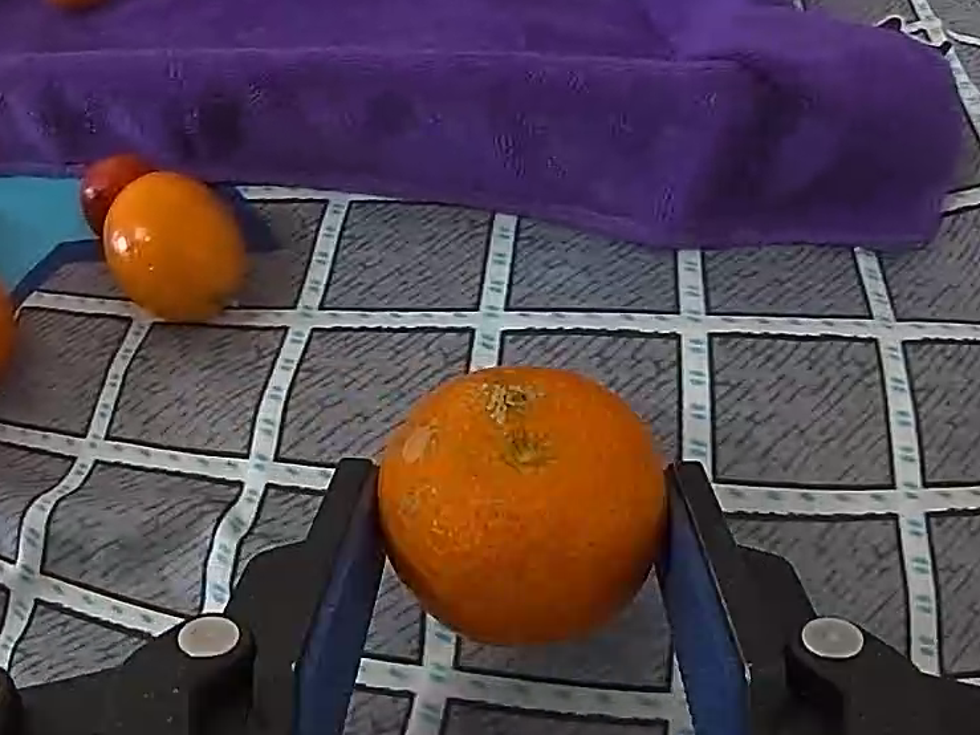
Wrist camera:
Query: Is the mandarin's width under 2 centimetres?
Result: no
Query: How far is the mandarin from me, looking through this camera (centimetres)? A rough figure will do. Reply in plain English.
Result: From the lens, the mandarin is about 10 centimetres away.
